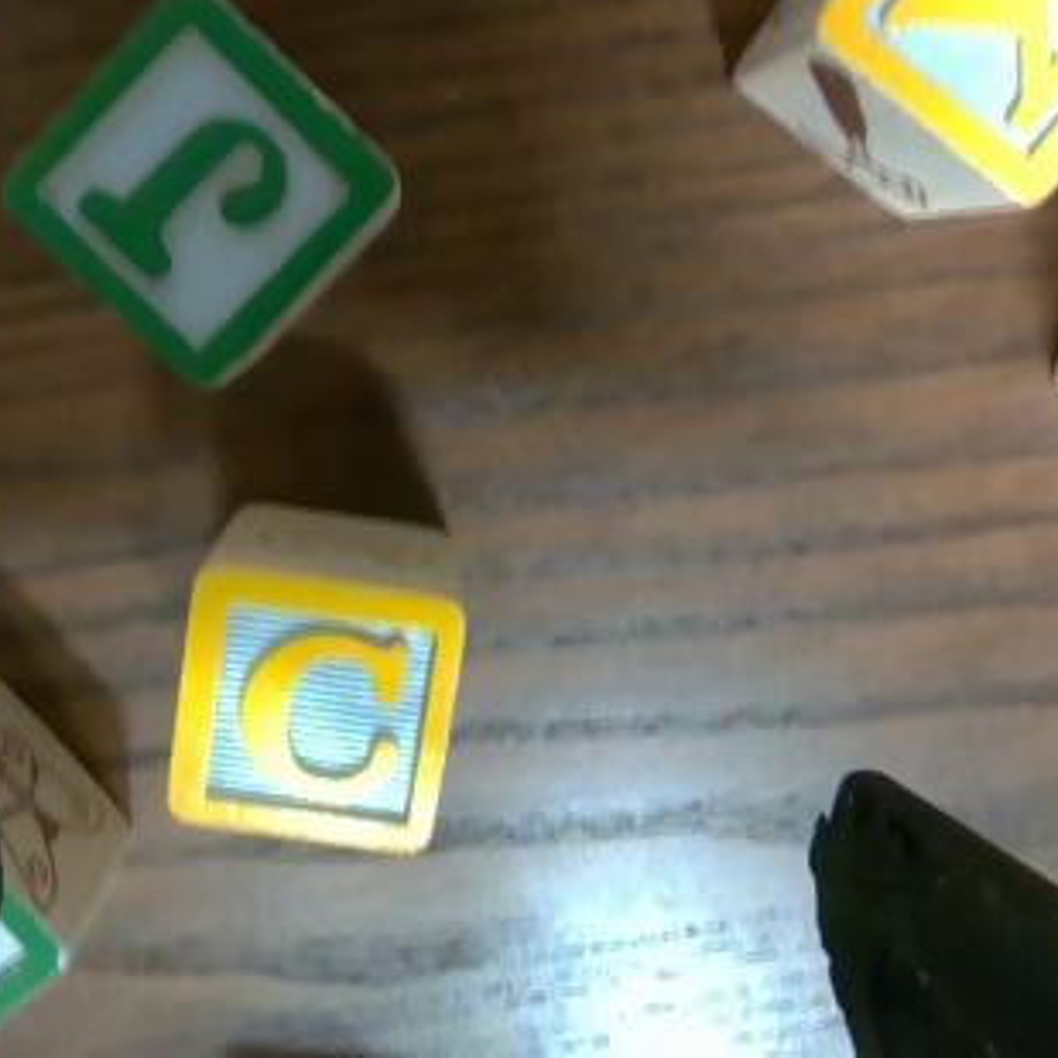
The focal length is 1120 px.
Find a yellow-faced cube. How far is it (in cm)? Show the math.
Location: (326, 641)
Edge pixels: (188, 659), (452, 697)
Size in the image = √((452 − 188)² + (697 − 659)²) = 267 px
Actual size ≈ 2.9 cm
Distance from the camera = focal length × actual size / size in the image = 1120 × 2.9 / 267 = 12.2 cm
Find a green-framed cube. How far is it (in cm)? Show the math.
Location: (203, 186)
Edge pixels: (90, 79), (316, 294)
Size in the image = √((316 − 90)² + (294 − 79)²) = 312 px
Actual size ≈ 3.1 cm
Distance from the camera = focal length × actual size / size in the image = 1120 × 3.1 / 312 = 11.1 cm
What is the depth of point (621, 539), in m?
0.148
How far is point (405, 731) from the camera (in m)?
0.120
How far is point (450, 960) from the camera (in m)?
0.158
